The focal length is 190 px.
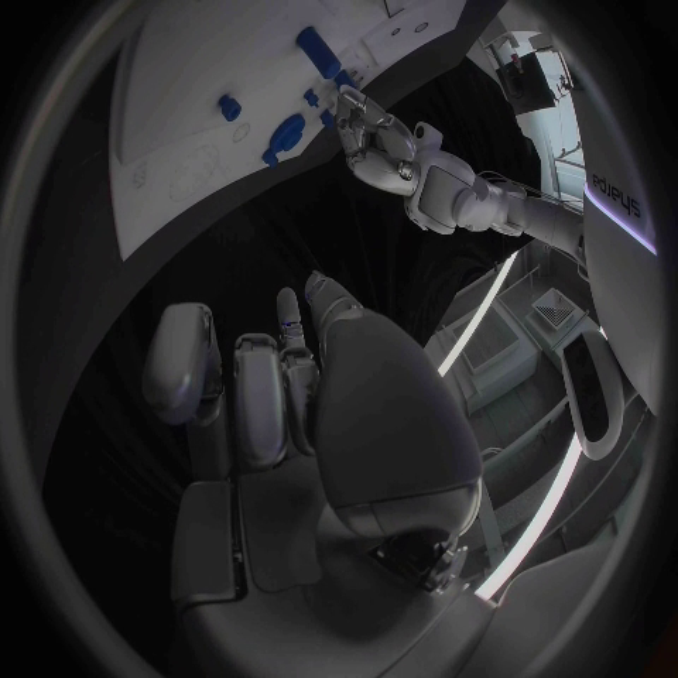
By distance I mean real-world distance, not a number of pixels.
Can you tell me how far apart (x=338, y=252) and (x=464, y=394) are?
79.45 inches

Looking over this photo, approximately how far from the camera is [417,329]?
1.086m

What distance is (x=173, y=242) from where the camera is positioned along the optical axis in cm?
20.5

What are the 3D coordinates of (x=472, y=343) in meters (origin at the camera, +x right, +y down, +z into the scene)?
(1.684, 0.050, 1.950)

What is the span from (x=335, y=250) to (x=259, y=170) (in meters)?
0.523

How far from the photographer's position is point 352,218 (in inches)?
29.89

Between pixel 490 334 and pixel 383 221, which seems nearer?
pixel 383 221

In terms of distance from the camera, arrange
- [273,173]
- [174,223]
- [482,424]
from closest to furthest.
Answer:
[174,223]
[273,173]
[482,424]

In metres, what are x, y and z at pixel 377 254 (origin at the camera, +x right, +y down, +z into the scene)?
(0.207, -0.318, 0.852)

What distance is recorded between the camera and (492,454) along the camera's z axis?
1.495 m

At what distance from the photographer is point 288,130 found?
20.2cm

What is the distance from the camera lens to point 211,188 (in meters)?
0.186

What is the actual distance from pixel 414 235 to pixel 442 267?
29.7 cm

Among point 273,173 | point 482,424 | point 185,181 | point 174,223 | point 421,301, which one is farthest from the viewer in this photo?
point 482,424

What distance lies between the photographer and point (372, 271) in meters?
0.872

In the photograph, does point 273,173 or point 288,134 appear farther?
point 273,173

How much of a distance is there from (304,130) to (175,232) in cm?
25.7

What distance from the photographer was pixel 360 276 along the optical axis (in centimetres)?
86.3

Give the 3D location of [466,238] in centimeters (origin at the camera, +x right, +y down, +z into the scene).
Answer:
(83.5, -50.9, 95.9)

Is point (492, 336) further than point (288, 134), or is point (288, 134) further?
point (492, 336)

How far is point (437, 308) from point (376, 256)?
561 millimetres

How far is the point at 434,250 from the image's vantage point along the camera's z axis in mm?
950

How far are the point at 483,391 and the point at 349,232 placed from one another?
2073 mm
